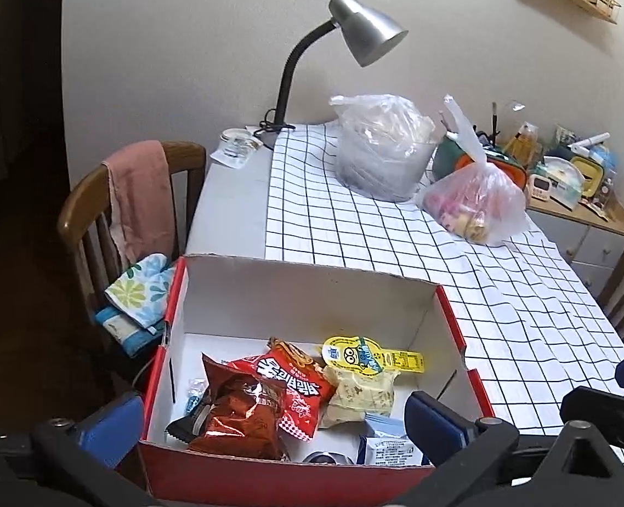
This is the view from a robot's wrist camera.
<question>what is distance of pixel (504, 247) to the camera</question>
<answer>~79.0 cm.</answer>
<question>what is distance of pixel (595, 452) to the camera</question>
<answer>~7.0 cm.</answer>
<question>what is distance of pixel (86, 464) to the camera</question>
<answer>~6.6 cm.</answer>
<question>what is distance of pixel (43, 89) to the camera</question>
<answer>~238.0 cm.</answer>
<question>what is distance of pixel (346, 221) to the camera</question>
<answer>~73.4 cm.</answer>
